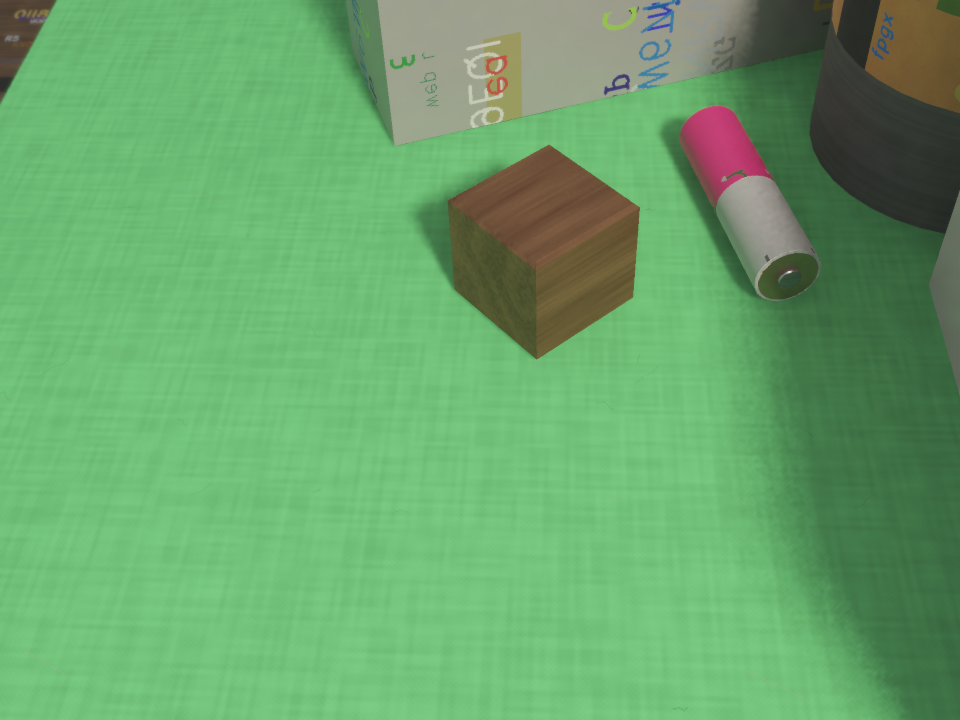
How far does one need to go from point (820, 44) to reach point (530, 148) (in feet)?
0.356

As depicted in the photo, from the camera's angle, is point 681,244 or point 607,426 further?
point 681,244

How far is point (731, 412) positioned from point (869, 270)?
0.066 metres

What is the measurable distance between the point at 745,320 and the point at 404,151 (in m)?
0.122

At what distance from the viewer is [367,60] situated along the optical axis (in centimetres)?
38.1

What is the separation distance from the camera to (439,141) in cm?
37.4

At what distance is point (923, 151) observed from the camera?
321mm

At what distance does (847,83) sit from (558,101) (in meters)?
0.091

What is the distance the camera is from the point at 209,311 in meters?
0.328

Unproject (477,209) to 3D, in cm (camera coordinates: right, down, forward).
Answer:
(-0.1, -3.8, 29.9)

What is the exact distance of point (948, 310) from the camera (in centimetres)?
30.6

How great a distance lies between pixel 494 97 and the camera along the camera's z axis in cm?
37.1

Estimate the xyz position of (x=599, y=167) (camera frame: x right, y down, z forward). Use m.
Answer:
(0.036, -0.059, 0.362)

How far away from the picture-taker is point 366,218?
1.151 ft

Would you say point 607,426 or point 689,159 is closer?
point 607,426

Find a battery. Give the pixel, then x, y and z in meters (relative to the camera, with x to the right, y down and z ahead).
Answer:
[749, 205], at (0.073, -0.042, 0.322)

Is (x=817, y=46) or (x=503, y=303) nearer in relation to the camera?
(x=503, y=303)

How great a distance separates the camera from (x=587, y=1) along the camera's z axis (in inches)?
14.02
